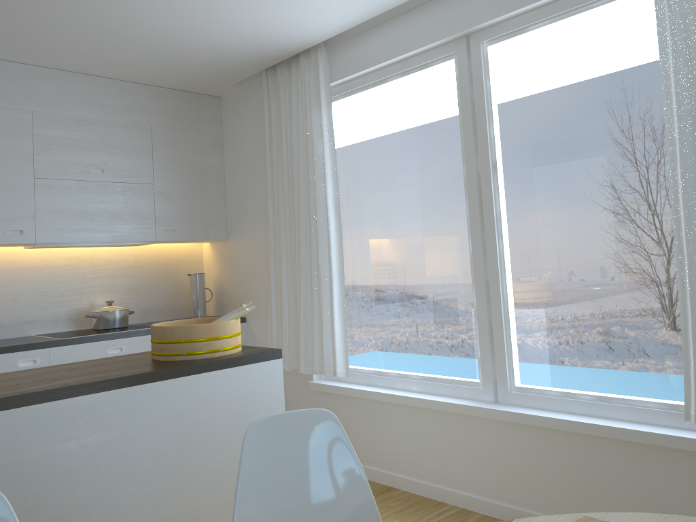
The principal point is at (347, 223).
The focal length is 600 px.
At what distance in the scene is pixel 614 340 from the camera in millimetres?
2656

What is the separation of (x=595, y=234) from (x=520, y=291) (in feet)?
1.55

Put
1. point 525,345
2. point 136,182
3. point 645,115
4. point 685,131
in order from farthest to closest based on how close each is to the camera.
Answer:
point 136,182 > point 525,345 > point 645,115 > point 685,131

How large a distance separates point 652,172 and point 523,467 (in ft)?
4.89

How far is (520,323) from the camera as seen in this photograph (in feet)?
9.80

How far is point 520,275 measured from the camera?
299 cm

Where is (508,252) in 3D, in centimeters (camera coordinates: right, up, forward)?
(81, -15, 304)

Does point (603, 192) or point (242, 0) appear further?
point (242, 0)

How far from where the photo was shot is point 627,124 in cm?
262

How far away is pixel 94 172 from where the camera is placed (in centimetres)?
410

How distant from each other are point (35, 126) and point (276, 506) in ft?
10.6

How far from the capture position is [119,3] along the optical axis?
10.1 feet

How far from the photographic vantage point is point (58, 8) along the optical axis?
10.2 ft

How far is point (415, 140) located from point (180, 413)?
2005 mm

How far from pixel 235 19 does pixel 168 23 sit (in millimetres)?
374

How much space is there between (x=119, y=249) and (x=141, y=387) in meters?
2.64

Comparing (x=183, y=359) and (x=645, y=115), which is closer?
(x=183, y=359)

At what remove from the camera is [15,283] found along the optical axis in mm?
4035

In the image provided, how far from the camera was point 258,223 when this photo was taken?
445 cm

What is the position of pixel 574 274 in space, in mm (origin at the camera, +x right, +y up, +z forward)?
(1051, -241, 2789)

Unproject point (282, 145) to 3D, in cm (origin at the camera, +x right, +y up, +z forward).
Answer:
(-45, 53, 412)

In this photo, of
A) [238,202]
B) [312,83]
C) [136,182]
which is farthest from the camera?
[238,202]

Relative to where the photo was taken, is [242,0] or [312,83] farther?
[312,83]
